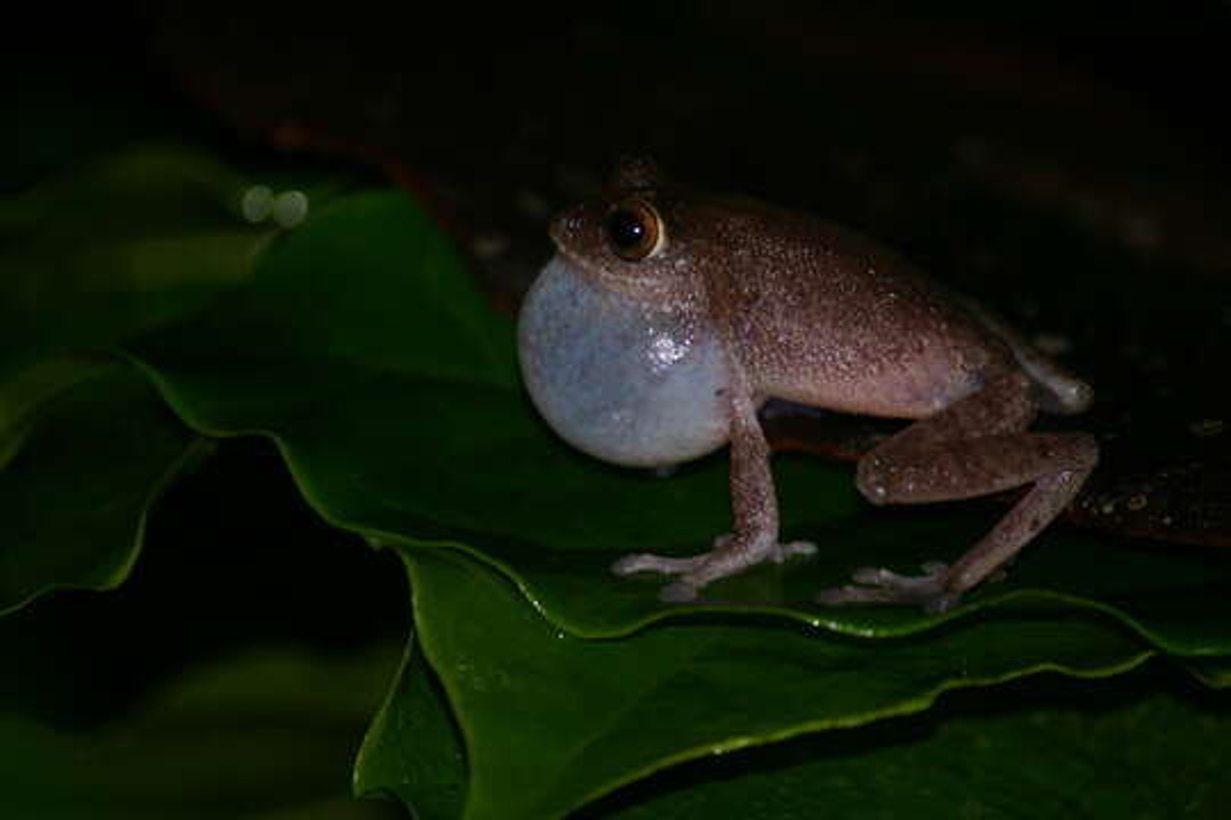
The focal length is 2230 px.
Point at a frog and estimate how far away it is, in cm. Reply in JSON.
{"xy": [796, 335], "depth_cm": 11.0}
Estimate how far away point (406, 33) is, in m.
0.139
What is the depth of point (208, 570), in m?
0.127
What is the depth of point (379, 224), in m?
0.122
